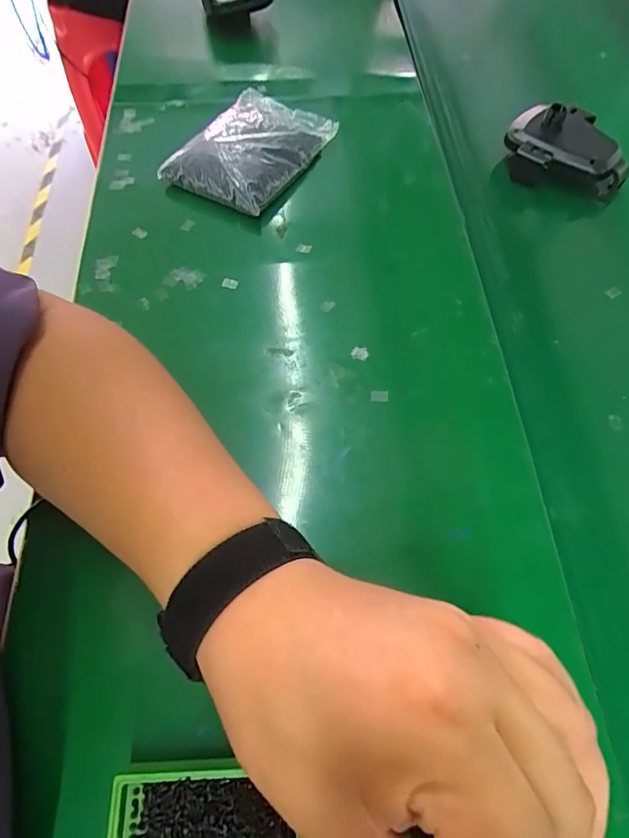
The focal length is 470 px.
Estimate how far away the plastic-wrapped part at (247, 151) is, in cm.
44.6
